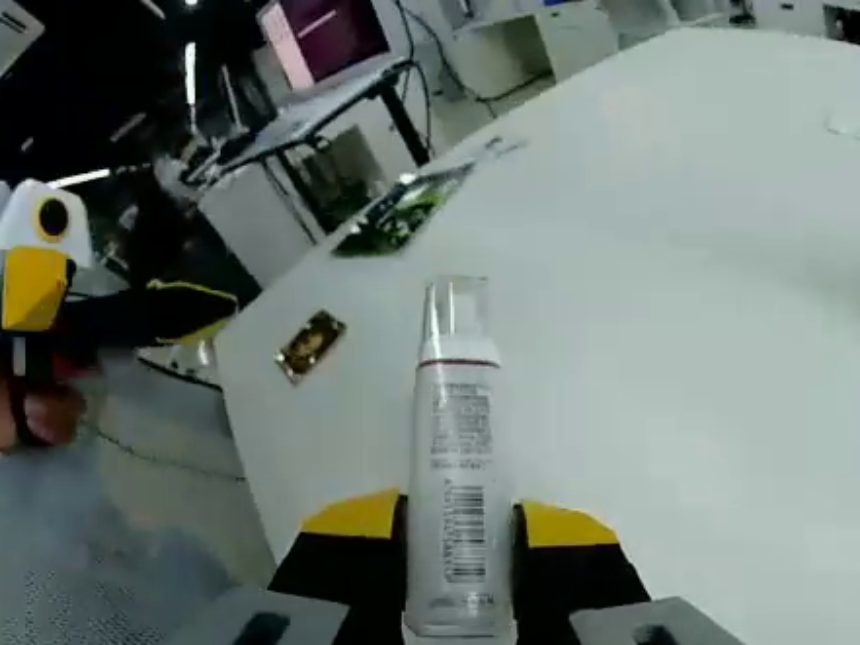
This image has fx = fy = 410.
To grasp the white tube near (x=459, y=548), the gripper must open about 2.4 centimeters.
